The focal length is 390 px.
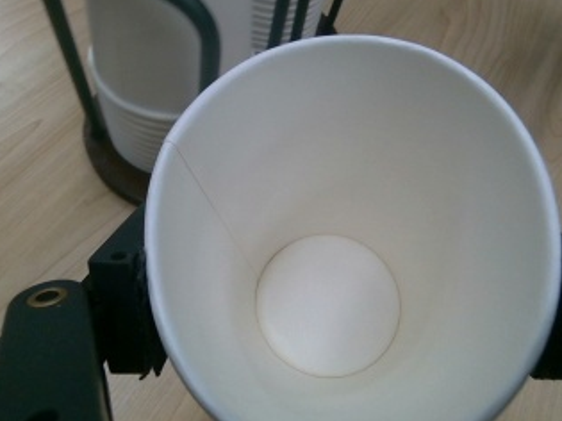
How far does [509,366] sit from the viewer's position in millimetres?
59

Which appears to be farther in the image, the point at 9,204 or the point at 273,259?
the point at 9,204

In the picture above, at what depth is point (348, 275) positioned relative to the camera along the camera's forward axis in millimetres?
112

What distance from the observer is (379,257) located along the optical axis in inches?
4.25

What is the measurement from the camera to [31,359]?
5.2cm

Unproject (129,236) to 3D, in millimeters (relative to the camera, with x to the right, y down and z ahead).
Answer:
(-29, 5, 74)

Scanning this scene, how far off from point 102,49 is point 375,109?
12.0 cm

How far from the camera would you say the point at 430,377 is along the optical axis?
0.07 meters

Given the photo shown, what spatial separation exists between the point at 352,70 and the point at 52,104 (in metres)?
0.22

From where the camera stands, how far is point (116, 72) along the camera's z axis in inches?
6.01

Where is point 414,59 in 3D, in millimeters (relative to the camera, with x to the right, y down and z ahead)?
(25, -28, 71)

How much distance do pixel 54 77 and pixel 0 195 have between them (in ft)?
0.28

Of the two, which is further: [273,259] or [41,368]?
[273,259]

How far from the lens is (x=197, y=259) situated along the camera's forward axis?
78 millimetres

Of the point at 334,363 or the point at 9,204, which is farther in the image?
the point at 9,204

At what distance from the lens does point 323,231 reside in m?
0.11

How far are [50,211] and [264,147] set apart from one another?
0.16 metres

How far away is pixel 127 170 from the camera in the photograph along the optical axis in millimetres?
204

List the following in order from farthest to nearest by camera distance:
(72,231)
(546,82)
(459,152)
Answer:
(546,82) → (72,231) → (459,152)

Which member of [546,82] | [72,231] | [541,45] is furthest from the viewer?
[541,45]

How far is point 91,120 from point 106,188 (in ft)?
0.12

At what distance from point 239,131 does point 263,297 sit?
0.182ft

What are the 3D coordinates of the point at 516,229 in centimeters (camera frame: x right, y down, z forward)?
(4.0, 0.3, 6.5)
